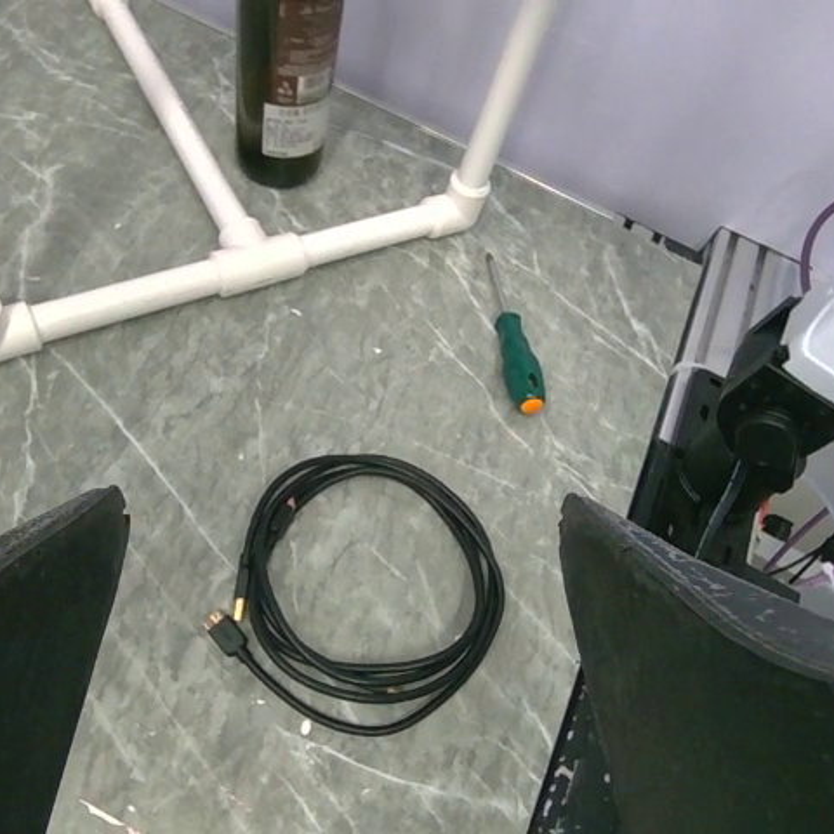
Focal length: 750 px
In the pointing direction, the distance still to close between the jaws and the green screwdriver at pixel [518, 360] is 30 cm.
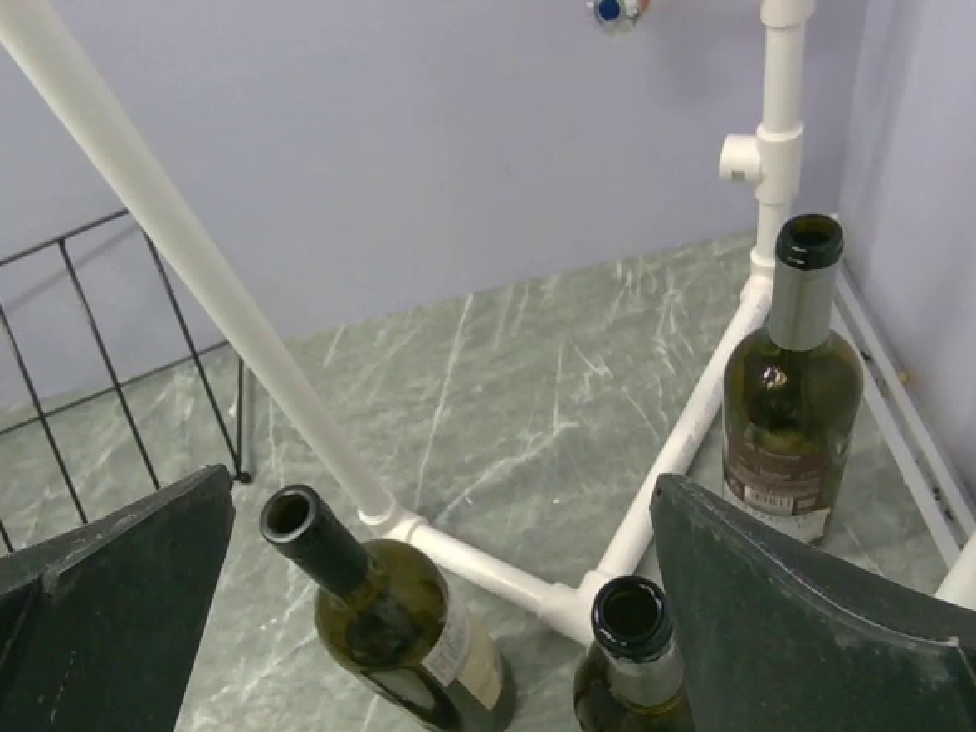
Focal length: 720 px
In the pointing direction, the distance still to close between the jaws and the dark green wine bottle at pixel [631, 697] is 1 cm.
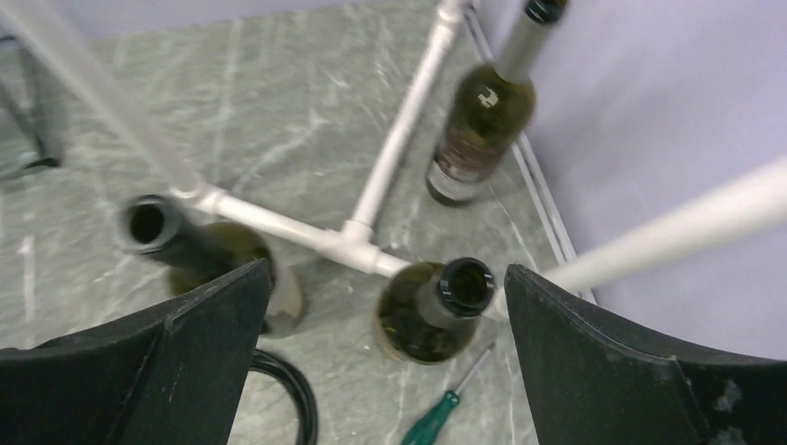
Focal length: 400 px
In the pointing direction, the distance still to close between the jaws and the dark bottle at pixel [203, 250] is 4 cm.
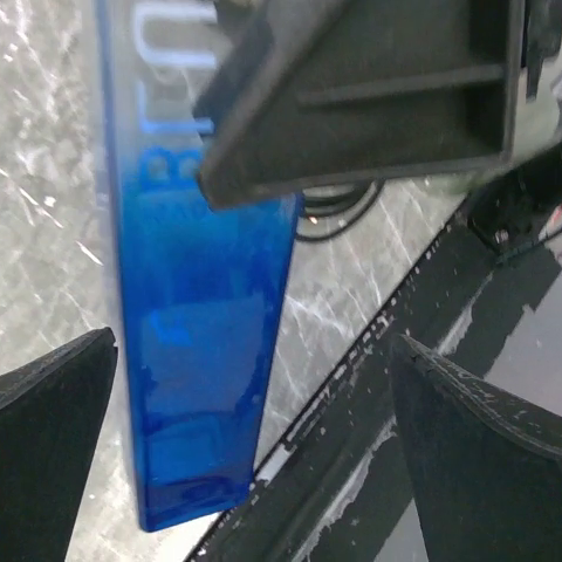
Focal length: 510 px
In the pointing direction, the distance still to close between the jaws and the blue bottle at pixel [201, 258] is 3 cm.
